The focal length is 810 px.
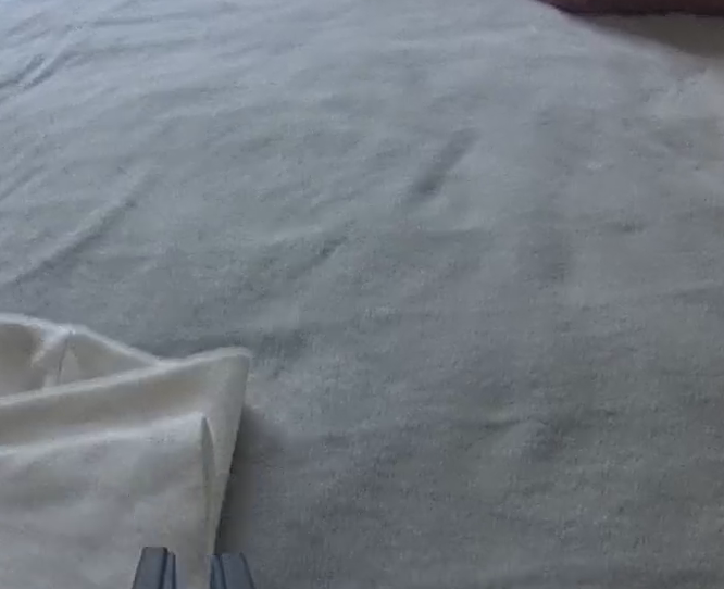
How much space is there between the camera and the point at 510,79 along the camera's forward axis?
1.677 ft

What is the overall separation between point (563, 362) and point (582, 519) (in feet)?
0.22

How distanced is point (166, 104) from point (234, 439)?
33.3cm

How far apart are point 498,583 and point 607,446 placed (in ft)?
0.20

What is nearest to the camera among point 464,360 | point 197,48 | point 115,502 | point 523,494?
point 115,502

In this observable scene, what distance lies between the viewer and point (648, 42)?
608 mm

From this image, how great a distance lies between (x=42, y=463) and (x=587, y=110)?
0.37 metres

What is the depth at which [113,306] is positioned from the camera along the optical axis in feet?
0.94

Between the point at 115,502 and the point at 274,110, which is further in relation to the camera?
the point at 274,110

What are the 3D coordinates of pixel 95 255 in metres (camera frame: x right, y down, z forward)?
(-0.110, -0.017, 0.324)

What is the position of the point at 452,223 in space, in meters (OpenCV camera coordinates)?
(0.038, -0.030, 0.337)

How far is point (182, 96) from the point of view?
51.3 centimetres

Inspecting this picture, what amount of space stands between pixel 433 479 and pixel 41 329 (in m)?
0.14

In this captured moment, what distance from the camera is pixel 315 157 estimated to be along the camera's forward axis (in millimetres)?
405

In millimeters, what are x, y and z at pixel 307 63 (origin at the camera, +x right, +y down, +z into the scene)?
(-35, -164, 560)

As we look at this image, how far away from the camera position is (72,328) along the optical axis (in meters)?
0.26

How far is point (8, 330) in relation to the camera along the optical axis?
25.1cm

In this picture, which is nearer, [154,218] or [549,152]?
[154,218]

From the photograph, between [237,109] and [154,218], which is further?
[237,109]

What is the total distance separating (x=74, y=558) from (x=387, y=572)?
0.07 metres

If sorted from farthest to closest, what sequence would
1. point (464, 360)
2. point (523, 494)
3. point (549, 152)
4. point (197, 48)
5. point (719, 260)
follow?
point (197, 48)
point (549, 152)
point (719, 260)
point (464, 360)
point (523, 494)

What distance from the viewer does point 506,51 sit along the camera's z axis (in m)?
0.57

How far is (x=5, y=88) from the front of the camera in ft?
1.91
